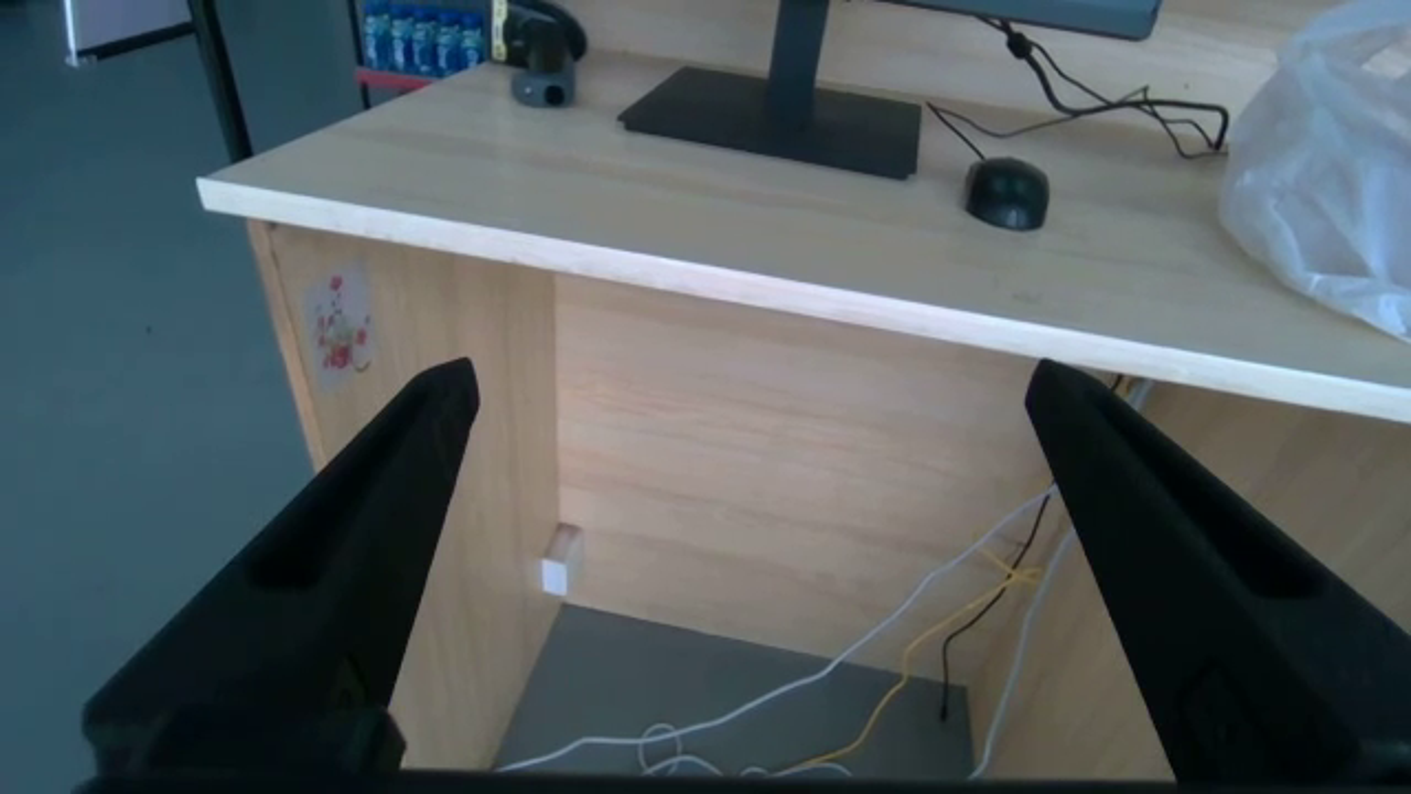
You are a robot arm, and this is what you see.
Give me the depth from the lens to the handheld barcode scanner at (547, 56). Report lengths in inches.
About 21.8 inches.

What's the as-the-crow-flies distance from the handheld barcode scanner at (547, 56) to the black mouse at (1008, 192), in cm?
About 36.1 centimeters, straight-line.

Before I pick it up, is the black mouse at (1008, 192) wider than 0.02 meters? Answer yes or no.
Yes

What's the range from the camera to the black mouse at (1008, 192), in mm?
Around 447 millimeters.

